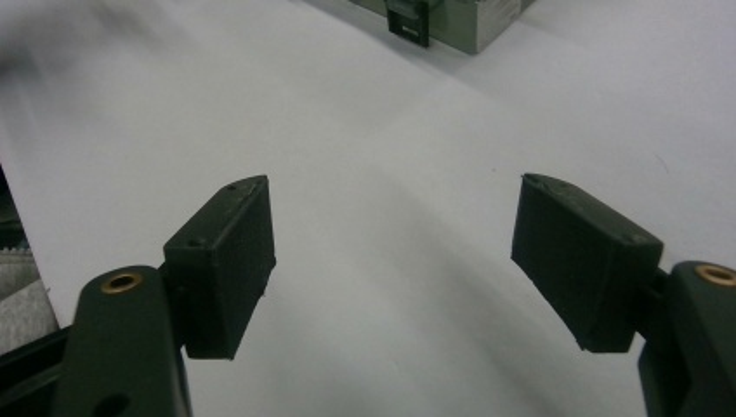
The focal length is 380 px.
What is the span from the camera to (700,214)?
5.14 inches

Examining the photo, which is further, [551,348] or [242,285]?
[551,348]

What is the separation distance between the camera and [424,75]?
196 mm

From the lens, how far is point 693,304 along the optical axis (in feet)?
0.200

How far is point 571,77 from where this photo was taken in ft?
0.568

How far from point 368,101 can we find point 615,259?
149mm

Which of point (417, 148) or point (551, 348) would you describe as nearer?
point (551, 348)

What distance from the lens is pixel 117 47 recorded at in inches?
11.49

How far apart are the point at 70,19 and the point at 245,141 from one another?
278mm

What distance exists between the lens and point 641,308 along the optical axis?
74 millimetres

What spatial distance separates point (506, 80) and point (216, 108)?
0.163 m

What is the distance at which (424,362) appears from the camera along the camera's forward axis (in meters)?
0.130

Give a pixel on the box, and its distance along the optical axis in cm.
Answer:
(408,19), 19.5 cm

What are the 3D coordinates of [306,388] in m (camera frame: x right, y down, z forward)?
(-0.022, 0.064, 0.135)

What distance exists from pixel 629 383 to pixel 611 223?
68 mm

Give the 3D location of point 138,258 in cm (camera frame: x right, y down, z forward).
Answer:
(-11.3, 2.4, 18.5)

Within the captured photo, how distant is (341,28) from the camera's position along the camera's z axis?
232 mm

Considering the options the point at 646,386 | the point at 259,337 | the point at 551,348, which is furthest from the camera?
the point at 259,337
